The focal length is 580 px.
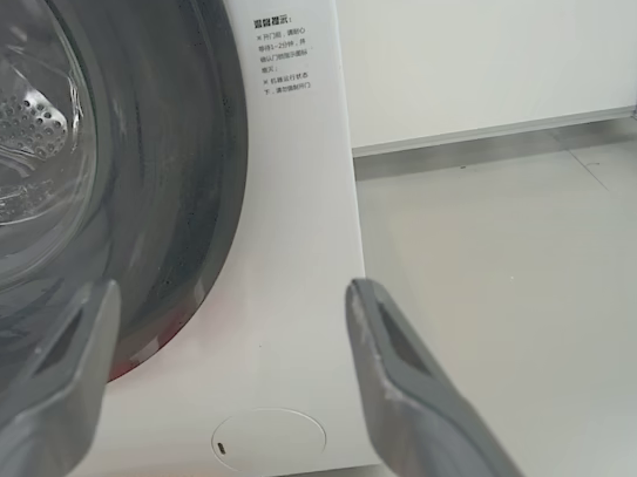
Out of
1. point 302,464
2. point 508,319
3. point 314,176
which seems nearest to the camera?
point 314,176

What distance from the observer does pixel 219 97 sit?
1.157ft

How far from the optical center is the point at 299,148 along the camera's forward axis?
1.304 ft

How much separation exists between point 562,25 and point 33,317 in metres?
0.891

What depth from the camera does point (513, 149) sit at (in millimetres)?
1196

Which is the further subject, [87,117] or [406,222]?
[406,222]

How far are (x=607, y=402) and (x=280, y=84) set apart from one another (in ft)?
1.684

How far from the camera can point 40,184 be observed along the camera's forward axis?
42.1 centimetres

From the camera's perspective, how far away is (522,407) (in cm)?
65.8

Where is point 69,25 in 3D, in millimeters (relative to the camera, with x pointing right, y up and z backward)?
(-147, 126, -338)

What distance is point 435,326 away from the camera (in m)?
0.791

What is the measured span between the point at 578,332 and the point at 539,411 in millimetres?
145

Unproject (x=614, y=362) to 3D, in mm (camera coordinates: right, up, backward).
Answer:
(337, -144, -696)

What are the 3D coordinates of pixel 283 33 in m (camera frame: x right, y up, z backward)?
(-0.022, 0.122, -0.358)

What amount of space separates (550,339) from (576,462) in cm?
18.3

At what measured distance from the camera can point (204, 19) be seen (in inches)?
12.96

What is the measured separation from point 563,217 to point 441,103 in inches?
10.47

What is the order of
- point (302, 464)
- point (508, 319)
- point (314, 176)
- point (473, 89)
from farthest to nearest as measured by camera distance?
point (473, 89) > point (508, 319) > point (302, 464) > point (314, 176)

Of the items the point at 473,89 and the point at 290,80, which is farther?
the point at 473,89

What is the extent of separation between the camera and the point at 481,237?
95.3 centimetres

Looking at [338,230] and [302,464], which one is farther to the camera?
[302,464]

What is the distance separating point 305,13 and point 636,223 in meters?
0.748

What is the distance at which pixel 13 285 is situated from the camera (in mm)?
418
